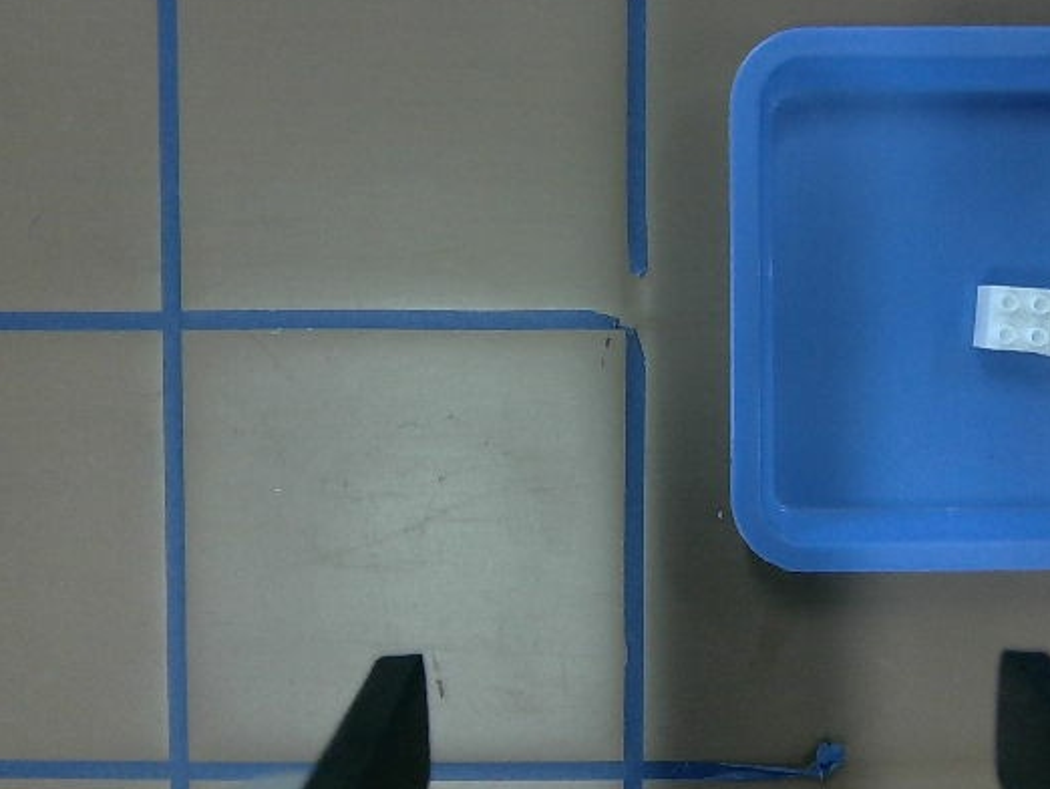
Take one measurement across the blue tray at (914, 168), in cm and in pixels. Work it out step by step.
Actual size ≈ 26.2 cm
Edge pixels: (1006, 29), (1006, 568)
Size in pixels = 568 - 29 = 539 px
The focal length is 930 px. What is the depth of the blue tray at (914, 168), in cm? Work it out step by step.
Distance = focal length · actual size / size in pixels = 930 · 26.2 / 539 = 45.2 cm
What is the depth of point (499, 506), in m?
0.49
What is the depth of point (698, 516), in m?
0.49
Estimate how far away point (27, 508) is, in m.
0.49
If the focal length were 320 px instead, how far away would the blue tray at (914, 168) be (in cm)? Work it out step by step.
Distance = focal length · actual size / size in pixels = 320 · 26.2 / 539 = 15.6 cm
